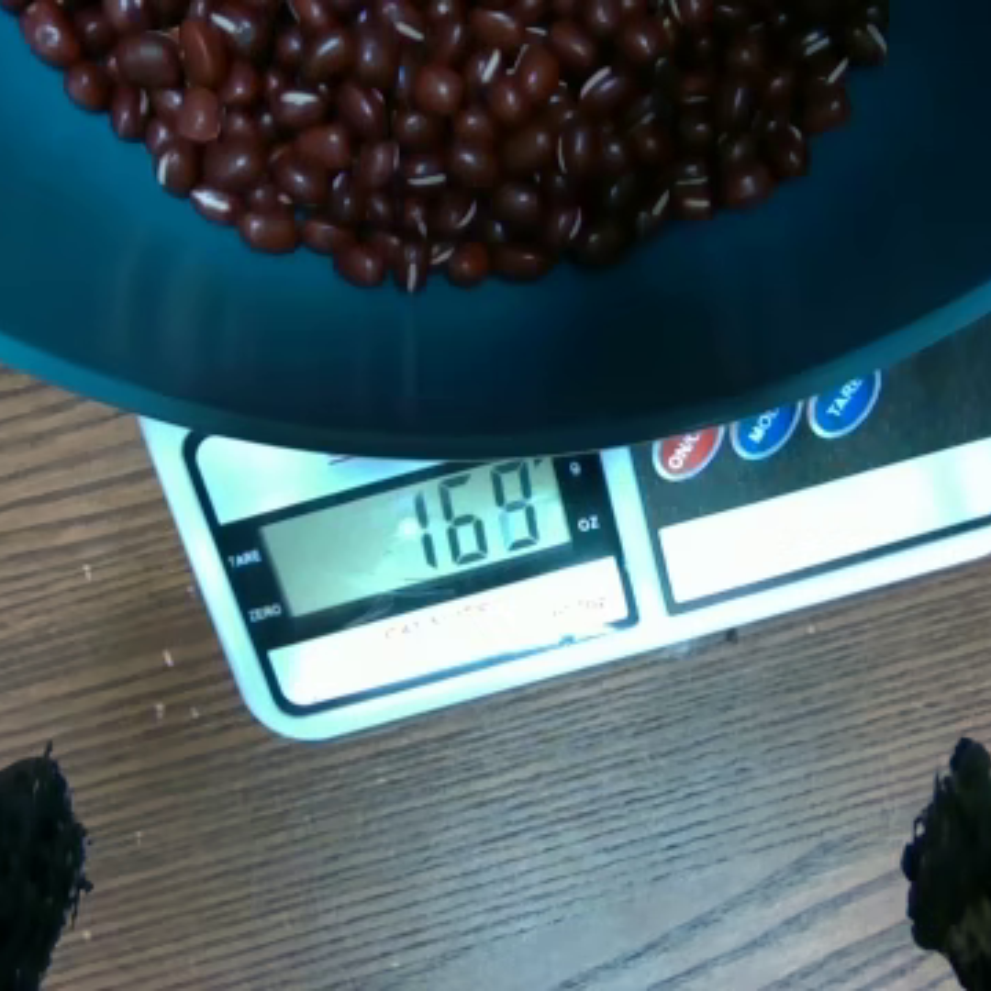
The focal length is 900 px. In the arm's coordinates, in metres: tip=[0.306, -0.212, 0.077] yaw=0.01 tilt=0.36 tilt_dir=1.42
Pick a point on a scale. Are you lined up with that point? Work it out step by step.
Scale: pixel (419, 582)
Where the gripper would land: (490, 644)
Error right in the image ≈ -0.013 m
Error up in the image ≈ 0.012 m
Image right, in the arm's axes = (cos(yaw), sin(yaw)) = (cos(0.01), sin(0.01)) = (1.000, 0.010)
Image up, in the arm's axes = (-sin(yaw), cos(yaw)) = (-0.010, 1.000)
Move = error right × image right + error up × image up = -0.013 × (1.000, 0.010) + 0.012 × (-0.010, 1.000) = (-0.013, 0.012) m
Target = tip + move = (0.306, -0.212) + (-0.013, 0.012) = (0.293, -0.200) m
Distance to move = √((-0.013)² + 0.012²) = 0.018 m
Lined up (within 0.02 m)? 0.018 < 0.02, so yes
